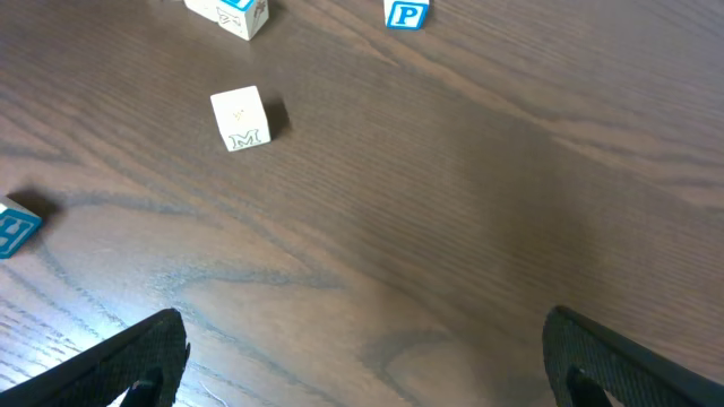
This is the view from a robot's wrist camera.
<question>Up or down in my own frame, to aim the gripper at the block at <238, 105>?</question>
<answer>up</answer>
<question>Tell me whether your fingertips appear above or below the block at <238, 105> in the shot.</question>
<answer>below</answer>
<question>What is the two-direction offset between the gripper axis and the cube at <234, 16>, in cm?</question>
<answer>left 9.3 cm / up 8.4 cm</answer>
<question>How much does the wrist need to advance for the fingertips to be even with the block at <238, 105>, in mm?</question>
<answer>171 mm</answer>
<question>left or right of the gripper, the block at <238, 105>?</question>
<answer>left</answer>
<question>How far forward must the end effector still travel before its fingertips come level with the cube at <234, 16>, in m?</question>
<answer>0.229 m</answer>
